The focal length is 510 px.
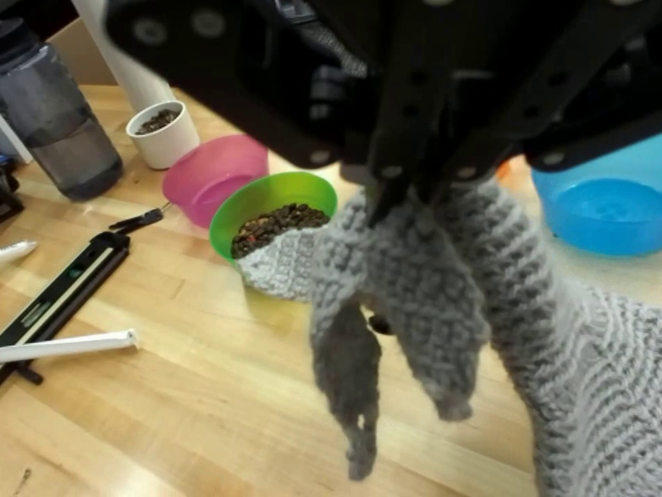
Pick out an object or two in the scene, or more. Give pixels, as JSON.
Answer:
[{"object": "material", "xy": [614, 387]}]

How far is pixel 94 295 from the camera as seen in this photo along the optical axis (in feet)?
1.48

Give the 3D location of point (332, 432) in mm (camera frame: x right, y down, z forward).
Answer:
(1, 112, 310)

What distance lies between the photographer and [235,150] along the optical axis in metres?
0.55

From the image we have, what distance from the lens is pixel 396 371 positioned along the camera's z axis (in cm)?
33.1

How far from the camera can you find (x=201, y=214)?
493mm

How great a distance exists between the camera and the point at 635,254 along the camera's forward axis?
36.1cm

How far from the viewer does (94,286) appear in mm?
450

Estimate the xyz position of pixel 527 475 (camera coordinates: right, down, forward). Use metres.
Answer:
(0.102, 0.119, 0.272)

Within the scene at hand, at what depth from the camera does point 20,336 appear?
1.358ft

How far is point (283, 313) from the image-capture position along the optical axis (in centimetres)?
38.6
